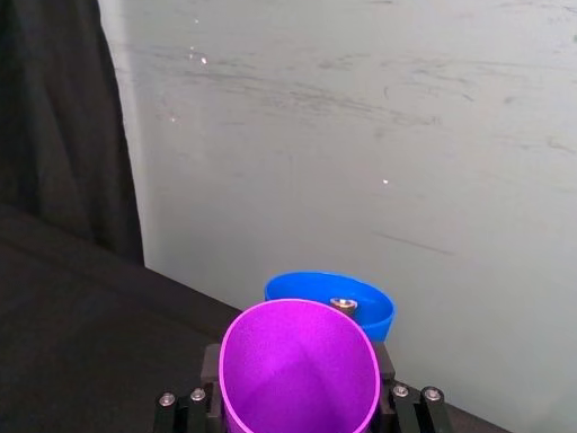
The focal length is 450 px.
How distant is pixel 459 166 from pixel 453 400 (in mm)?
419

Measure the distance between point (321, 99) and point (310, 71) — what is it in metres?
0.042

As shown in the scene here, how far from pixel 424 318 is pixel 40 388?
555mm

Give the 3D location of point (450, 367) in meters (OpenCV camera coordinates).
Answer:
(0.263, 0.246, 0.738)

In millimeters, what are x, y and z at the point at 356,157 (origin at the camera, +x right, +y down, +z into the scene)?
(98, -86, 652)

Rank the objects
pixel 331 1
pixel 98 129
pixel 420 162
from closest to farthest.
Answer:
pixel 331 1 → pixel 420 162 → pixel 98 129

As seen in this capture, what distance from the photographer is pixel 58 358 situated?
0.409 meters

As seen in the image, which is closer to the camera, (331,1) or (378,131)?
(331,1)

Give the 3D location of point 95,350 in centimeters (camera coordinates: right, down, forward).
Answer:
(-18.8, 13.0, 41.9)

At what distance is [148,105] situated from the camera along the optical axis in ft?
2.690

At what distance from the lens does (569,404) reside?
66.0 cm

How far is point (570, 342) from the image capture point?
0.617 metres

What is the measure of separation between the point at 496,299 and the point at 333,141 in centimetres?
32.3

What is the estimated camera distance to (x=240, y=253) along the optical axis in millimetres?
874

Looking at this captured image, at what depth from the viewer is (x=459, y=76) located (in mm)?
536

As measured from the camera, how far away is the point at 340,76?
0.609 metres

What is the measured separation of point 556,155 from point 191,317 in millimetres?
449

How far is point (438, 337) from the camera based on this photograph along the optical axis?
0.723m

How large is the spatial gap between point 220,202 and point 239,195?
5.4 cm

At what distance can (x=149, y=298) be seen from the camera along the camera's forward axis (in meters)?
0.487

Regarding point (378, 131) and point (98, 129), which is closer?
point (378, 131)

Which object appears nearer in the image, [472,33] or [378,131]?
[472,33]

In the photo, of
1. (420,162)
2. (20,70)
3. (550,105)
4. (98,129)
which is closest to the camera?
(550,105)
